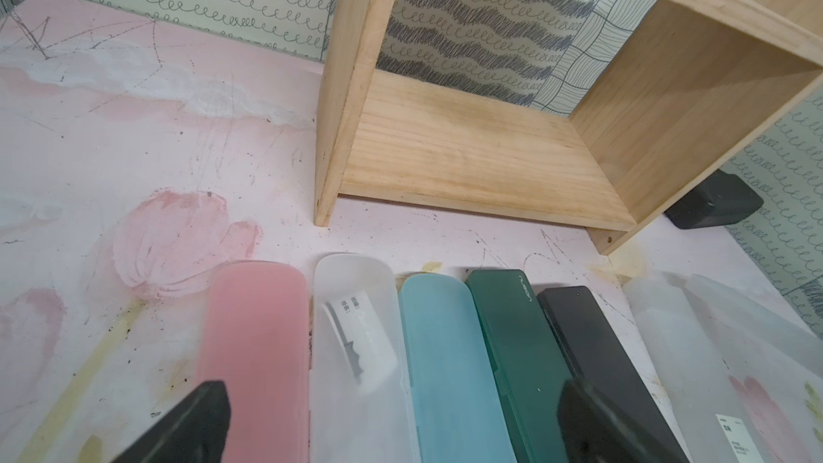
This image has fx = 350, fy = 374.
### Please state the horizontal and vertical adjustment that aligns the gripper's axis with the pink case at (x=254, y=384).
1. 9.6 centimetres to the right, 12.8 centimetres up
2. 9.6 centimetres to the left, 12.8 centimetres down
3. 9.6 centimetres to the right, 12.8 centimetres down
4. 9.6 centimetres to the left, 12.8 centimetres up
2. 9.6 centimetres to the left, 12.8 centimetres down

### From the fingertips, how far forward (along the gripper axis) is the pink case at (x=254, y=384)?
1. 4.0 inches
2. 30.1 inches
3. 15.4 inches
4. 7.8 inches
1. 4.0 inches

